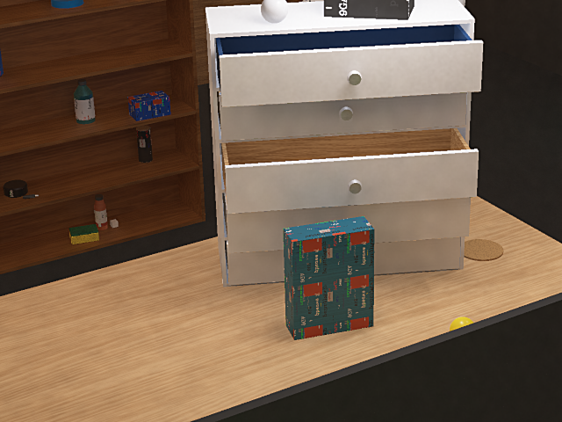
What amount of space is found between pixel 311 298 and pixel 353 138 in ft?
1.265

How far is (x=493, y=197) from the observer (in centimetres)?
466.6

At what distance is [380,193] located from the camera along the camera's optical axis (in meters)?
2.385

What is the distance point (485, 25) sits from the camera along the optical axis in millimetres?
6355

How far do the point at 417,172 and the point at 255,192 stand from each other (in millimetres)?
323

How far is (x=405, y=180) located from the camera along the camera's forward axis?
93.64 inches

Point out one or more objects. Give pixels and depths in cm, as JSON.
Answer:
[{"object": "coaster", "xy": [482, 250], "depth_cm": 269.0}, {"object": "box", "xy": [328, 277], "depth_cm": 233.5}]

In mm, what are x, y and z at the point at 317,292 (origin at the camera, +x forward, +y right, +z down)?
(2342, 71, 158)

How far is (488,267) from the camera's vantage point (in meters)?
2.624

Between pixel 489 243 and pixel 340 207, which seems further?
pixel 489 243

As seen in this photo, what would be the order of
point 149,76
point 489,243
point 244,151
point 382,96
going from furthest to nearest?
point 149,76
point 489,243
point 244,151
point 382,96

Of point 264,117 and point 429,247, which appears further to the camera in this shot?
point 429,247

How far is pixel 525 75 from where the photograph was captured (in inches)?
233.56

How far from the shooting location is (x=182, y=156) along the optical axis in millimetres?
4527

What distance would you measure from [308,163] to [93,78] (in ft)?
7.056

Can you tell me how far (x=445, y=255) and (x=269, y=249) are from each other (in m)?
0.399

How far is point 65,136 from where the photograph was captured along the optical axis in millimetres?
4150

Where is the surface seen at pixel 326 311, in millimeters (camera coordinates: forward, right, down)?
(2366, 89, 198)
